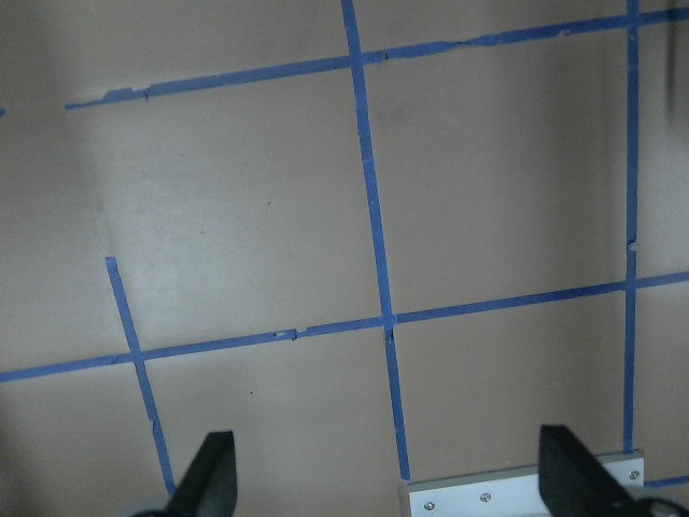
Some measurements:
Camera-to-spot at 262,485 range? Say it as you would aloud.
twenty-one inches

How far away does the spot at 238,455 sit from the point where this was shot? Say it as you would aloud.
twenty inches

Depth of the spot at 336,295 from the viewer? Say it as you would aloud.
nineteen inches

How far away from the viewer does the spot at 325,158 sit? Say it as you would aloud.
seventeen inches

Verify: the spot at 216,105 has smaller depth from the camera than the spot at 341,478.
yes

Report the depth value at the spot at 557,374. Say it as you would aloud.
twenty inches

